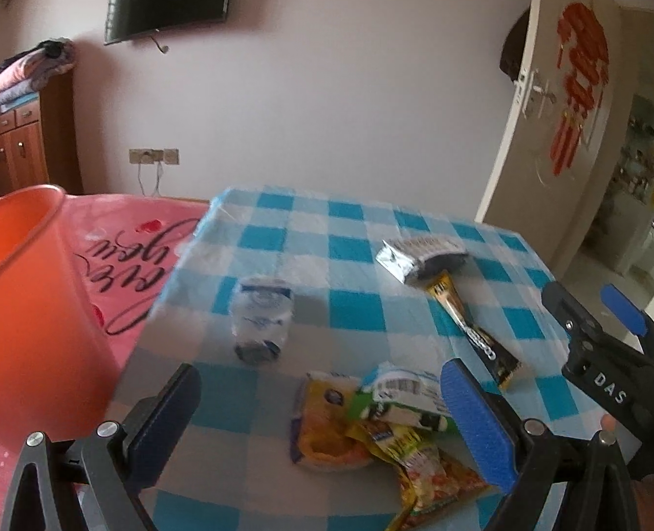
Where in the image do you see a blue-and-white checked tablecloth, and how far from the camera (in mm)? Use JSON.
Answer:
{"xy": [359, 250], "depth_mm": 391}

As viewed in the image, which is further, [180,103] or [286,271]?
[180,103]

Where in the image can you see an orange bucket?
[7,313]

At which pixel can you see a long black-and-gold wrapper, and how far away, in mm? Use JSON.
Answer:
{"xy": [476, 328], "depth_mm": 281}

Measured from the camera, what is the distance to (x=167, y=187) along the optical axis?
60.09 inches

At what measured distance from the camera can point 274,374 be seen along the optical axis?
227mm

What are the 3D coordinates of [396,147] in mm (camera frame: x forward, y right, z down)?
(1388, 344, -589)

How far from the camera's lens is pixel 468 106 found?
1217 millimetres

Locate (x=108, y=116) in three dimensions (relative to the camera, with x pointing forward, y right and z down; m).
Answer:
(1.236, -1.257, -0.894)

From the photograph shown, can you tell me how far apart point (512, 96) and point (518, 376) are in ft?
4.99

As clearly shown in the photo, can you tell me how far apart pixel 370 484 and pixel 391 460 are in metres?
0.03

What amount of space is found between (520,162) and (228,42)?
1404mm

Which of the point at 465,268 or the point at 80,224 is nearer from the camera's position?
the point at 465,268

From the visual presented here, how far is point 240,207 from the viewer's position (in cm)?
43.7

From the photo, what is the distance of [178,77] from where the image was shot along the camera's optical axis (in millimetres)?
1165

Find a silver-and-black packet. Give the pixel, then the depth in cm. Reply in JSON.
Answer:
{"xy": [415, 255], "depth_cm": 34.9}

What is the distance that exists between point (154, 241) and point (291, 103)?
3.505 feet

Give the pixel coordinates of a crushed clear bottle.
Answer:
[260, 318]

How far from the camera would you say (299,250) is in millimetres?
370

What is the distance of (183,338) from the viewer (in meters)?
0.24

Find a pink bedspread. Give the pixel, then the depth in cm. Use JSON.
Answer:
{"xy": [129, 250], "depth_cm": 47.9}

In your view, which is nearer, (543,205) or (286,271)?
(286,271)

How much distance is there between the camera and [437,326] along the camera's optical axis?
0.981 ft
